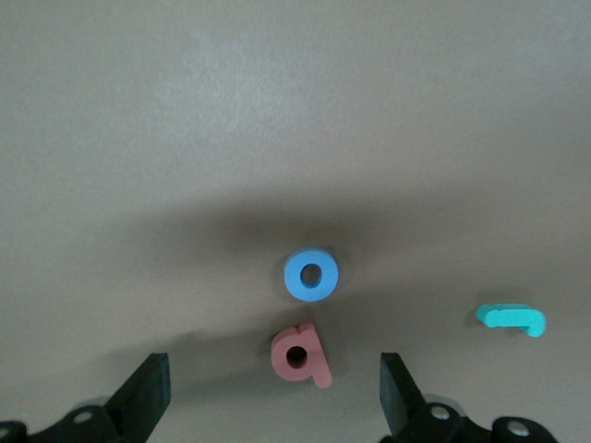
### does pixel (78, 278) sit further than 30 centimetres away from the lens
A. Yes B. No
B.

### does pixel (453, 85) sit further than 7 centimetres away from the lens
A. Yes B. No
A.

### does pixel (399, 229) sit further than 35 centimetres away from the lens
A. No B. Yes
A.

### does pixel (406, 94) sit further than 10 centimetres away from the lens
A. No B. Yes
B.

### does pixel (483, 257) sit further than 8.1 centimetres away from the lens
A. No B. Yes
B.

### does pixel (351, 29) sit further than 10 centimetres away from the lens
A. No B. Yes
B.

